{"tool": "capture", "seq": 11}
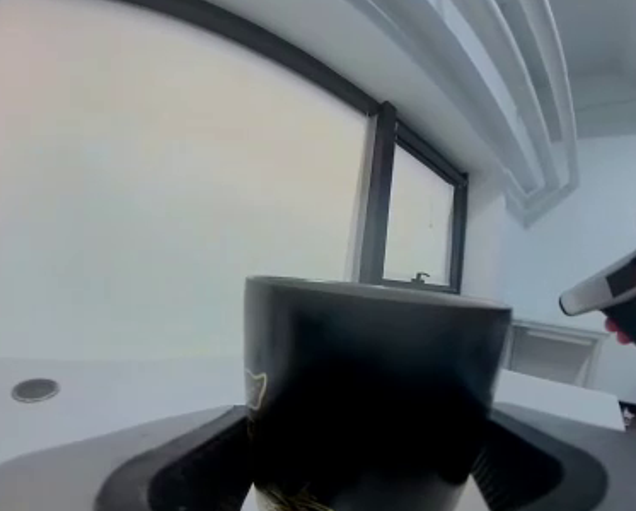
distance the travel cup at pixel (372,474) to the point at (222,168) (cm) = 90.0
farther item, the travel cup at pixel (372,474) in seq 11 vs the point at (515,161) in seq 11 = point at (515,161) in seq 11
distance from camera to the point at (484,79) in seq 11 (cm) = 103.6
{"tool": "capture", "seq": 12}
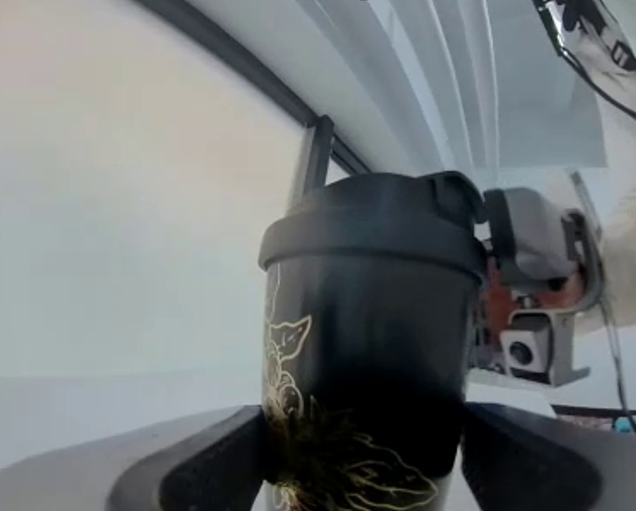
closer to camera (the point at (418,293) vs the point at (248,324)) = point at (418,293)
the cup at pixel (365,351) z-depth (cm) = 7.8
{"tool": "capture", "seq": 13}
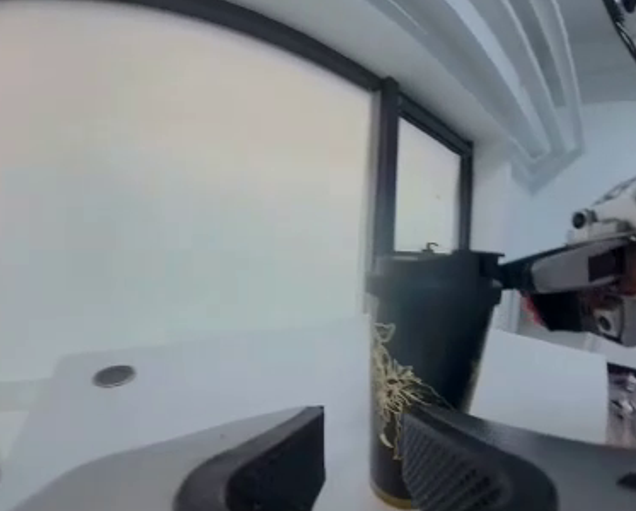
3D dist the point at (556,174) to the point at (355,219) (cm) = 231.0
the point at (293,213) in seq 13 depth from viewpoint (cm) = 99.0
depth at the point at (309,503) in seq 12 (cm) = 7.8
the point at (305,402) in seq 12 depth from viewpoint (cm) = 8.3
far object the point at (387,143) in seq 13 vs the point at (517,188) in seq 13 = point at (517,188) in seq 13
